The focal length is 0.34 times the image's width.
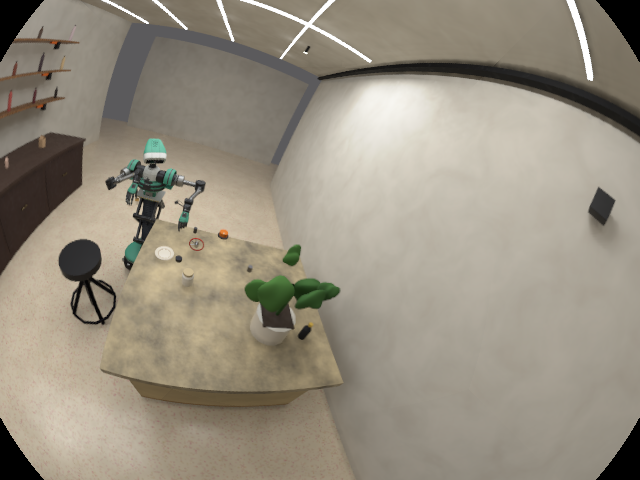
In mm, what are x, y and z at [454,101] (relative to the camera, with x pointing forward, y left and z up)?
(1352, -1129, 1162)

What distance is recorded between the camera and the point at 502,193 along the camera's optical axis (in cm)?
99.2

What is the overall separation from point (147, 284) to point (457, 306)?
198.2 cm

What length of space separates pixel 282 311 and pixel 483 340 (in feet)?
4.076

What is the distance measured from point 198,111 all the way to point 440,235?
7757 millimetres

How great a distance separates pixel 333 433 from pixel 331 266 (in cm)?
182.8

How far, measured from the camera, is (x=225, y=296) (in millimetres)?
1419

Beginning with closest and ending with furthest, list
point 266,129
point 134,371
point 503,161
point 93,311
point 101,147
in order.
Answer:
point 134,371
point 503,161
point 93,311
point 101,147
point 266,129

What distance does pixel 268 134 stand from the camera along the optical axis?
694.8cm

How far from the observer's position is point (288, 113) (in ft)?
21.916

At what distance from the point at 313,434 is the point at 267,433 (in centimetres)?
44.8

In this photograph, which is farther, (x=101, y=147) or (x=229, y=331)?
(x=101, y=147)

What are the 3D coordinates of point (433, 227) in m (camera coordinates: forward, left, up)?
(1.425, -0.807, 0.089)

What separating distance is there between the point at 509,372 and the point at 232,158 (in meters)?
7.799

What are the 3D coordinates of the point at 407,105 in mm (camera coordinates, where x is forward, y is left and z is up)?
(1855, -901, 1385)

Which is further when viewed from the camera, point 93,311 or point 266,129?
point 266,129

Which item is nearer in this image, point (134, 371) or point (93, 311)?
point (134, 371)

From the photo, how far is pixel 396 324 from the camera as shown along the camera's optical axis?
1.503 metres

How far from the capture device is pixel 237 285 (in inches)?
61.37

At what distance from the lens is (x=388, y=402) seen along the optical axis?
131.0 centimetres

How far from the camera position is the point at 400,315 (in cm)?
149.6

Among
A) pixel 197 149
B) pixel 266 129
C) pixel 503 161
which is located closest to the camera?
pixel 503 161

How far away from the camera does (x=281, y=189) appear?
4.876 meters
